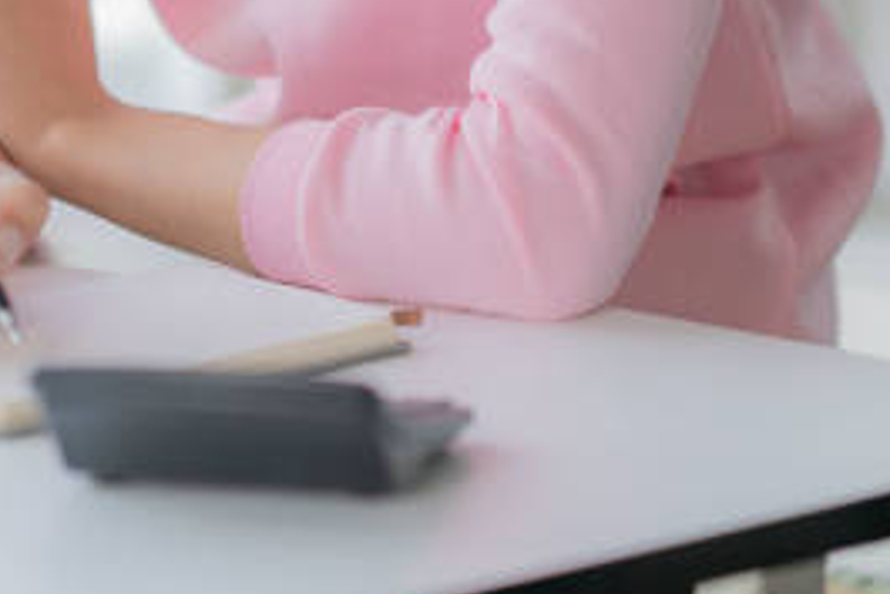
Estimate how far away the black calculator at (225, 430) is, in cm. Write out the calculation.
Edges: (40, 416), (461, 435)
True span ≈ 10.3 cm
Apparent span = √((461 − 40)² + (435 − 416)²) = 421 px
Focal length ≈ 4770 px
Depth = focal length × true span / apparent span = 4770 × 10.3 / 421 = 116.7 cm
